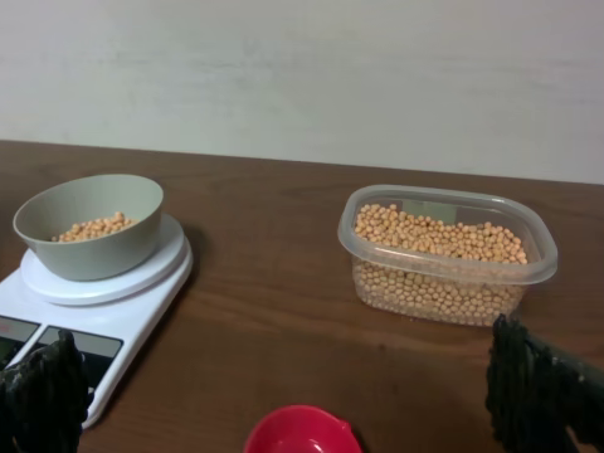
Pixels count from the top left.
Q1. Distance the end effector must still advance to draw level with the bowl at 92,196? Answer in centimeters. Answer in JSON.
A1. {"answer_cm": 29.6}

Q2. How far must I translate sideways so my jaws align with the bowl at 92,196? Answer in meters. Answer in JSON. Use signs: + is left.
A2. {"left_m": 0.180}

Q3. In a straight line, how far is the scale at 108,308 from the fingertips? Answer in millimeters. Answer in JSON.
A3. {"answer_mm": 268}

